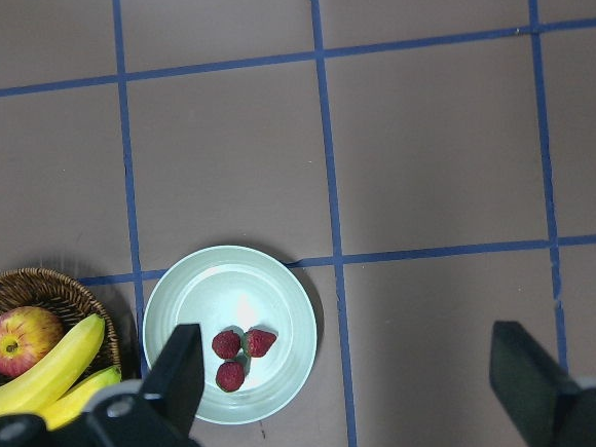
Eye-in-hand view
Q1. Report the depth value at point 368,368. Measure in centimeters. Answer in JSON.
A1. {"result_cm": 54.7}

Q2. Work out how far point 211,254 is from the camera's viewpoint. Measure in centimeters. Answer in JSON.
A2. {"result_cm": 54.7}

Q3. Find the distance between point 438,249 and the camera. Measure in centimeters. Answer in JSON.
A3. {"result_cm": 53.8}

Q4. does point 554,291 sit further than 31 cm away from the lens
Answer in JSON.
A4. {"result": true}

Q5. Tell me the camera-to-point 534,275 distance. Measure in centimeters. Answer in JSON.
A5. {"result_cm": 52.7}

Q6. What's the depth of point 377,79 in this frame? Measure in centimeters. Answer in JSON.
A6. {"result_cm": 54.4}

